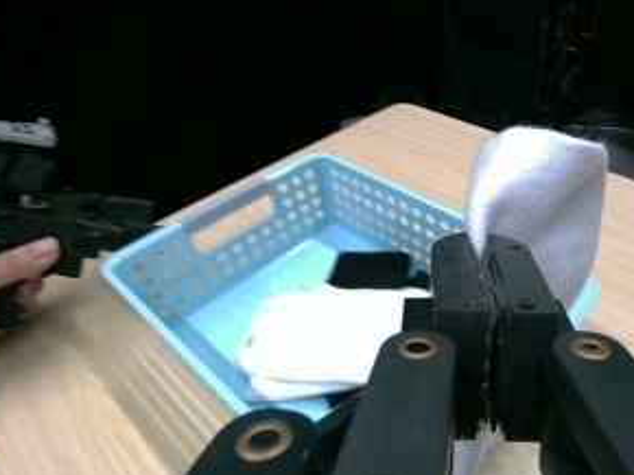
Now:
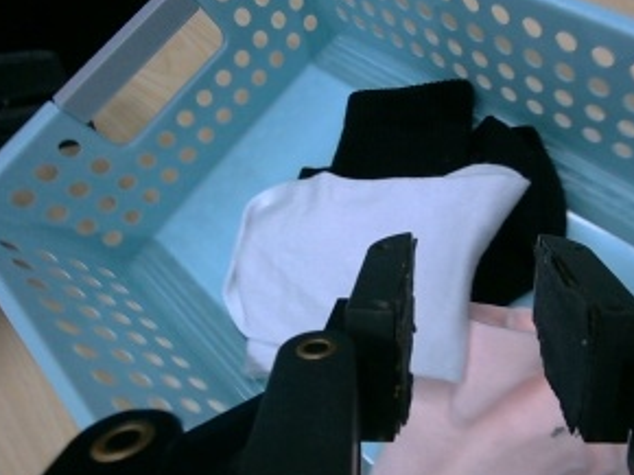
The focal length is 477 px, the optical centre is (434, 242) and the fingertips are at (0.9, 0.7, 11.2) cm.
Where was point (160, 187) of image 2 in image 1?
[206, 285]
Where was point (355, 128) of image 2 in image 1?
[340, 267]
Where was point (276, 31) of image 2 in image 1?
[301, 214]
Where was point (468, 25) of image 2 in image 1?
[414, 223]
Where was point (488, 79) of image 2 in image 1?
[419, 253]
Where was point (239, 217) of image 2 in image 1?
[253, 311]
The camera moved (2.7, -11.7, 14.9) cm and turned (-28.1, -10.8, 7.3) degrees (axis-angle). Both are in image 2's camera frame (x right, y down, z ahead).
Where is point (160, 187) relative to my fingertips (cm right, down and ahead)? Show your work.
Match in image 1: (206, 285)
Lens distortion: small
With the camera's turn undone = (206, 285) rotated by (28.1, 10.8, -7.3) degrees = (291, 70)
Parallax in x = 291 − 160 = 131 px
Pixels from centre = 291 − 434 = -143 px
Depth = (focal length × move right − pixels from centre × move ahead) ÷ parallax = (477 × 2.7 − (-143) × 14.9) ÷ 131 = (1287.9 − (-2130.7)) ÷ 131 = 3418.6 ÷ 131 = 26.1 cm
Right of the camera = (x − centre x) × depth ÷ focal length = (160 − 434) × 26.1 ÷ 477 = -15.0 cm
Down from the camera = (y − centre y) × depth ÷ focal length = (187 − 242) × 26.1 ÷ 477 = -3.0 cm
From the fingertips = (right, down, depth) − fingertips = (-15.0, -3.0, 26.1) − (0.9, 0.7, 11.2) = (-15.9, -3.7, 14.9) cm
Between the fingers? no
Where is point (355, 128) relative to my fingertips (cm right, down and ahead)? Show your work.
Match in image 1: (340, 267)
Lens distortion: small
With the camera's turn undone = (340, 267) rotated by (28.1, 10.8, -7.3) degrees = (416, 28)
Parallax in y = 28 − 128 = -100 px
Pixels from centre = 28 − 242 = -214 px
Depth = (focal length × move down − pixels from centre × move ahead) ÷ parallax = (477 × (-11.7) − (-214) × 14.9) ÷ (-100) = (-5580.9 − (-3188.6)) ÷ (-100) = -2392.3 ÷ (-100) = 23.9 cm
Right of the camera = (x − centre x) × depth ÷ focal length = (355 − 434) × 23.9 ÷ 477 = -4.0 cm
Down from the camera = (y − centre y) × depth ÷ focal length = (128 − 242) × 23.9 ÷ 477 = -5.7 cm
From the fingertips = (right, down, depth) − fingertips = (-4.0, -5.7, 23.9) − (0.9, 0.7, 11.2) = (-4.9, -6.4, 12.7) cm
Between the fingers? no
